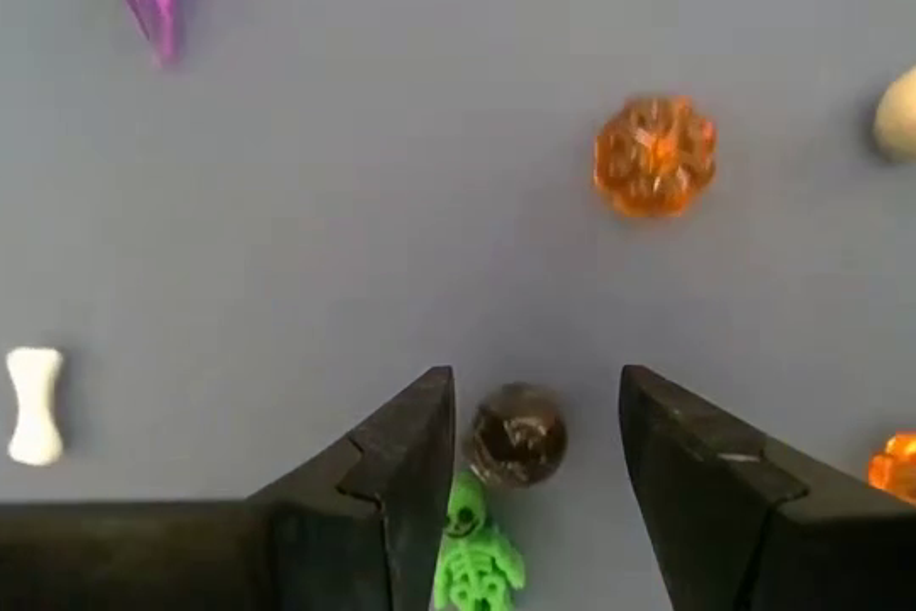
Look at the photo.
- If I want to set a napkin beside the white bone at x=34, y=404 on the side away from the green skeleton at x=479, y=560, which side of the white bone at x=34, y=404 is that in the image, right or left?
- left
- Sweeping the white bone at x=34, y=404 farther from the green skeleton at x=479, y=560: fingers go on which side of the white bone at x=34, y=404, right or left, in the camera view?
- right
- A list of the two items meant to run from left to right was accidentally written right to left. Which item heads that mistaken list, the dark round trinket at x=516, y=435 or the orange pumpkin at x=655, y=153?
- the orange pumpkin
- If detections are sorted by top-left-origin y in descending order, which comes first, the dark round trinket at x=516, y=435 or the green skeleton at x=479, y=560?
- the green skeleton
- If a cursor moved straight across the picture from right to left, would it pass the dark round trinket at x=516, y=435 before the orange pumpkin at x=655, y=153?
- no
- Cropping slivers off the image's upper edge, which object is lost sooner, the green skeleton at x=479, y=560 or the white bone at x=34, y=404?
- the white bone
